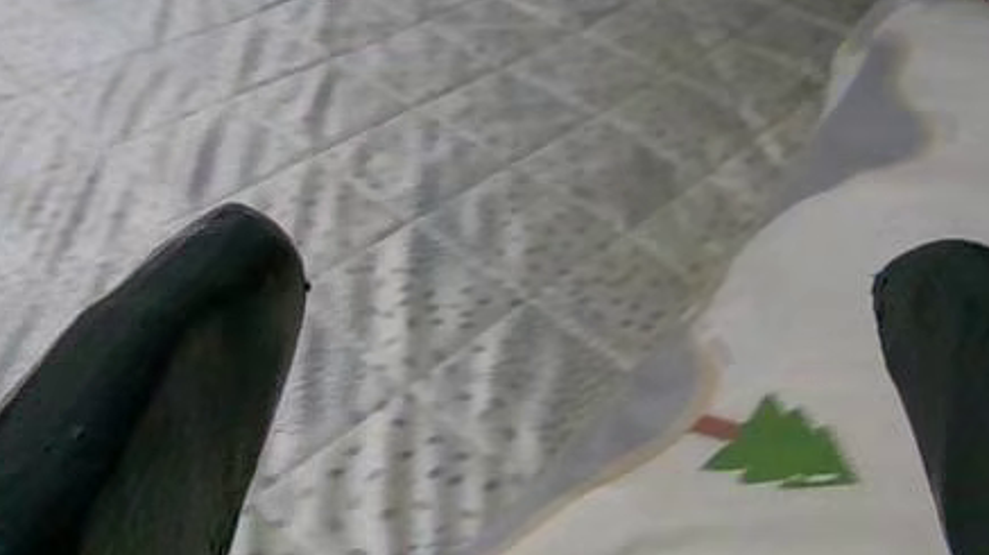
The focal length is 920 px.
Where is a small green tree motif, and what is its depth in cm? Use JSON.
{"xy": [777, 445], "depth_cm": 32.2}
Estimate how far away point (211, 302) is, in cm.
7.9
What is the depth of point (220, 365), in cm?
8.0
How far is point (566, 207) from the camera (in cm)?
61.1
